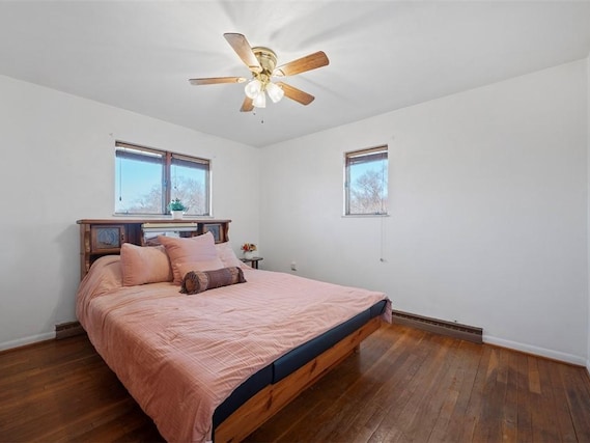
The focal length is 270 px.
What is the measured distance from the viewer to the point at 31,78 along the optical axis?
2.44 meters

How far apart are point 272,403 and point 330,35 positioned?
2.37m

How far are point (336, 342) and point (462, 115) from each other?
8.51 ft

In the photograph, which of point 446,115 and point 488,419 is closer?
point 488,419

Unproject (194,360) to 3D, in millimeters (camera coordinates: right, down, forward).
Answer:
(-477, 657, 1253)

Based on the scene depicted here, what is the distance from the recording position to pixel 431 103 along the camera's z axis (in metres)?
2.98

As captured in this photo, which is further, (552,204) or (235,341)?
(552,204)

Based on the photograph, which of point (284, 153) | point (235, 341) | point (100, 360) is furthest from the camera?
point (284, 153)

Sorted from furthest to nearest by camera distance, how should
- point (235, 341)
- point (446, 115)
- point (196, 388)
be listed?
1. point (446, 115)
2. point (235, 341)
3. point (196, 388)

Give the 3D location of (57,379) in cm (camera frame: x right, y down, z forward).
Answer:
(-177, 118, 196)

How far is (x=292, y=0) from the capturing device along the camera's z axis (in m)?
1.62

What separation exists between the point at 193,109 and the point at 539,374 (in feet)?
13.5

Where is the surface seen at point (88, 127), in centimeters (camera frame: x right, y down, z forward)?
(-225, -103, 286)

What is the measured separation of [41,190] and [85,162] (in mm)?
481

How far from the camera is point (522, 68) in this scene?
239 centimetres

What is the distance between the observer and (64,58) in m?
2.15

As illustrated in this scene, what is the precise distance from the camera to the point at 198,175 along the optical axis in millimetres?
3962

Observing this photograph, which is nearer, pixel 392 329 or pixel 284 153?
pixel 392 329

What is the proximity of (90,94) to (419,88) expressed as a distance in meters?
3.39

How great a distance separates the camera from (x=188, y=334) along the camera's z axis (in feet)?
4.89

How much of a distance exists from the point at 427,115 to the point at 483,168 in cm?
83

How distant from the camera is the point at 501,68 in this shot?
2.38m

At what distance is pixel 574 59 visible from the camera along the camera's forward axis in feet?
7.42
